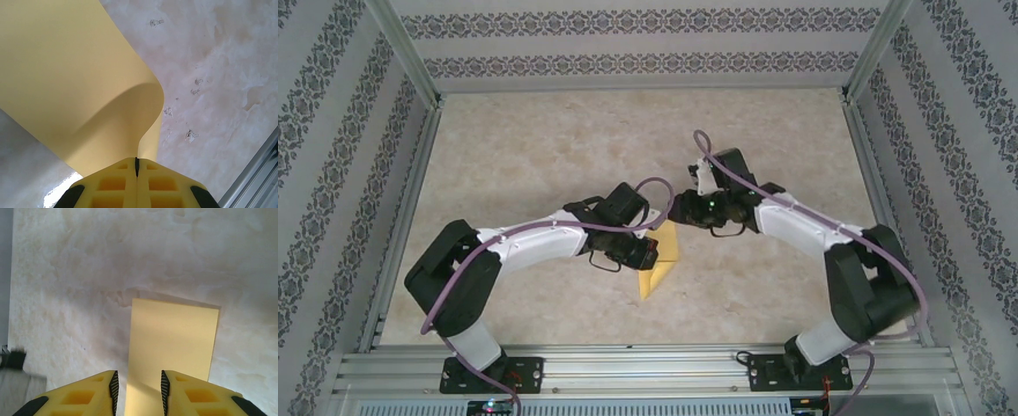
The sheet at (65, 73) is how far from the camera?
0.118 m
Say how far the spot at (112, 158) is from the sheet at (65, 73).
0.076 m
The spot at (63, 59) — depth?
0.117 m
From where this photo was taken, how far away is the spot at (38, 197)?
0.119 m
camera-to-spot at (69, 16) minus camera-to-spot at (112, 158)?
-0.025 m
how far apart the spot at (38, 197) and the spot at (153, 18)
0.164 m
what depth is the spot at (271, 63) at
0.228 m
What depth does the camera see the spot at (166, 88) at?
0.157 m
